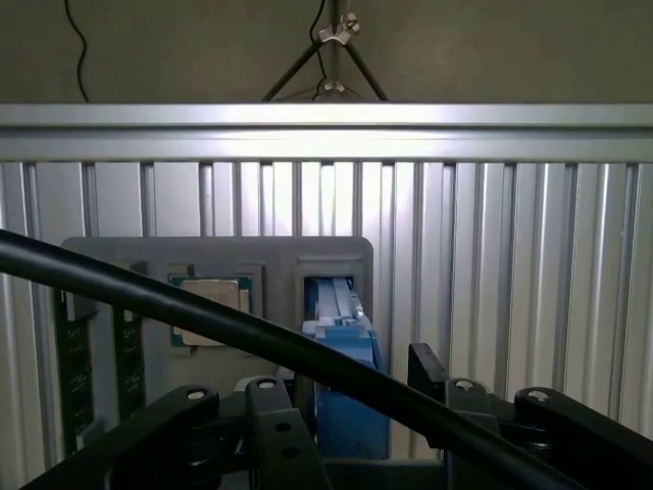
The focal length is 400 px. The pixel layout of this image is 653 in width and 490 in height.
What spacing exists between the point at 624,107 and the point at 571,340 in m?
0.157

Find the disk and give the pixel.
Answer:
(346, 398)

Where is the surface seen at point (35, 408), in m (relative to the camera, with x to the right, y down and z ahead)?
(-0.206, 0.113, 0.281)

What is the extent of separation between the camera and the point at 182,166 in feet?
0.865

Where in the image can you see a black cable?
[102,284]

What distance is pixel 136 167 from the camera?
264mm

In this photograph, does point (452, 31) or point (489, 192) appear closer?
point (489, 192)

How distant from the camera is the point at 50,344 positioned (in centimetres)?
27.7

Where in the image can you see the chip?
(221, 294)

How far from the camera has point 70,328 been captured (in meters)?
0.249

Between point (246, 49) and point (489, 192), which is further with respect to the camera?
point (246, 49)

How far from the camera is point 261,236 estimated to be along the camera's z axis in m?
0.265

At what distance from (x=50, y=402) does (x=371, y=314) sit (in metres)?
0.236

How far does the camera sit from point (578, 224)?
26.6cm

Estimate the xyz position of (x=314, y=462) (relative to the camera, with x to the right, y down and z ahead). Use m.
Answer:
(-0.002, 0.038, 0.070)

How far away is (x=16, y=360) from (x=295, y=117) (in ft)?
0.842

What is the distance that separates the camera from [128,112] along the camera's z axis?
0.851 feet

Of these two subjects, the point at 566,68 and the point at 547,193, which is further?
the point at 566,68

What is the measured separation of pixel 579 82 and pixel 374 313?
1202 millimetres

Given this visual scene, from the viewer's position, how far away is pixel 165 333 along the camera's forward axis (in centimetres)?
26.5
